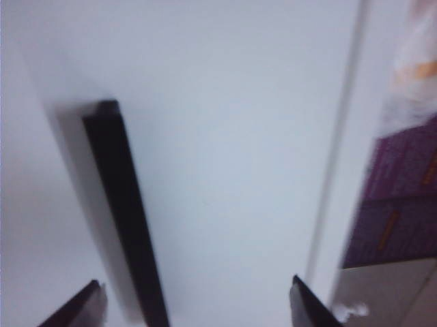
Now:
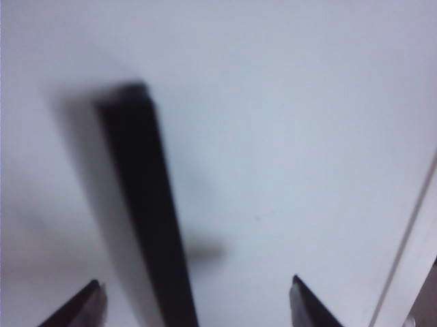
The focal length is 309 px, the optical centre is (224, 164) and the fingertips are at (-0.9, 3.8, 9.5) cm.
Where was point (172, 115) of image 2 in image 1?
[135, 121]
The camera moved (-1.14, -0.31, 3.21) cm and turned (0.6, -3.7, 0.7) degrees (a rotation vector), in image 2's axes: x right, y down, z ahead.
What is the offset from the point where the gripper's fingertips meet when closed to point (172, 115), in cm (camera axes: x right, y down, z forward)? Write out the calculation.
Same point in image 1: (135, 121)
Lens distortion: small
Corrected for the turn = (135, 121) rotated by (-0.6, 3.7, -0.7) degrees = (156, 126)
Parallax in x = 156 - 172 = -16 px
Pixels from centre = 156 - 224 = -68 px
Depth = (focal length * move right - pixels from centre * move ahead) / parallax = (309 * (-1.14) - (-68) * 3.21) / (-16) = (-352.26 - (-218.28)) / (-16) = -133.98 / (-16) = 8.4 cm
Right of the camera = (x - centre x) * depth / focal length = (172 - 224) * 8.4 / 309 = -1.4 cm
Down from the camera = (y - centre y) * depth / focal length = (115 - 164) * 8.4 / 309 = -1.3 cm
From the fingertips = (right, down, depth) - fingertips = (-1.4, -1.3, 8.4) - (-0.9, 3.8, 9.5) = (-0.5, -5.1, -1.1) cm
Between the fingers? no
